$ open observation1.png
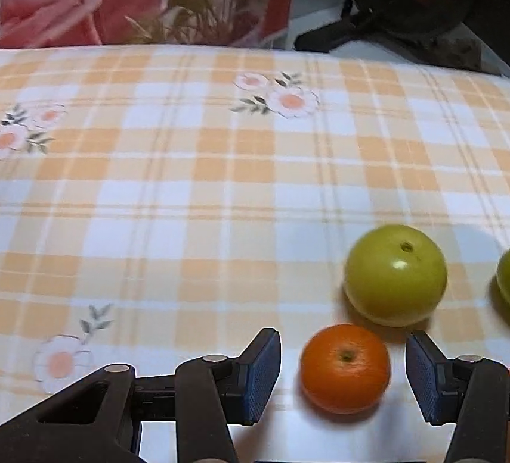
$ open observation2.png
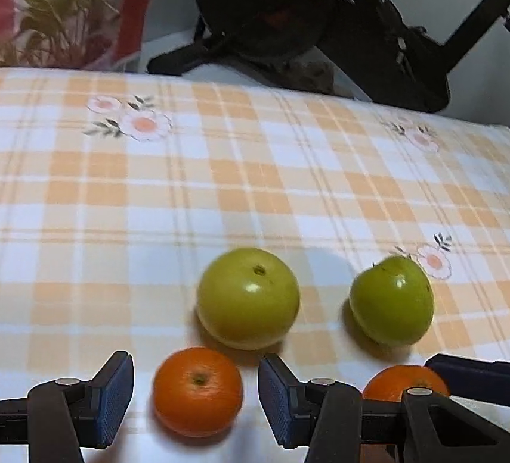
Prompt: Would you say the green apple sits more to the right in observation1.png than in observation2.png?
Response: yes

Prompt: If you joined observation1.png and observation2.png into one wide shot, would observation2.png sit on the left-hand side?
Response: no

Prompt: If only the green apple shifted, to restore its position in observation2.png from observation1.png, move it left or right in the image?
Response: left

